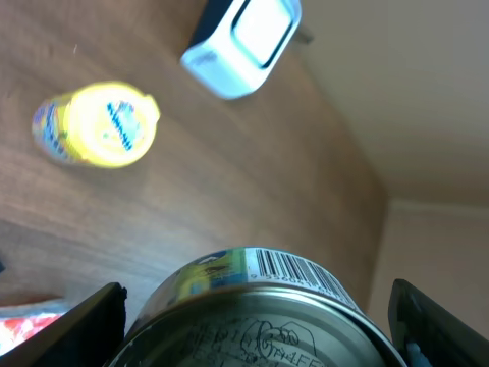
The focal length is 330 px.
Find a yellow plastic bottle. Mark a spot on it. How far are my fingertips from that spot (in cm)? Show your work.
Where the fingertips would meet: pixel (254, 301), depth ~ 9.5 cm
Yellow plastic bottle: pixel (99, 124), depth ~ 21.4 cm
Forward = object depth - fingertip depth = 21.4 - 9.5 = 11.9 cm
Right of the fingertips ~ -10.3 cm
Down from the fingertips ~ -7.2 cm
Distance = sqrt(forward**2 + right**2 + down**2) = sqrt(11.9**2 + (-10.3)**2 + (-7.2)**2) = 17.3 cm
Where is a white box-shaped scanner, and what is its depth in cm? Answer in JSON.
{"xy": [241, 41], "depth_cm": 35.6}
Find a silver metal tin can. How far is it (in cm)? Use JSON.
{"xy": [258, 331], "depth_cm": 7.8}
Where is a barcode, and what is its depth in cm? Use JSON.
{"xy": [287, 270], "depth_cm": 8.9}
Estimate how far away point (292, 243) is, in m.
0.58
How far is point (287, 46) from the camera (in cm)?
53.8
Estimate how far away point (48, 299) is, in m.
0.28
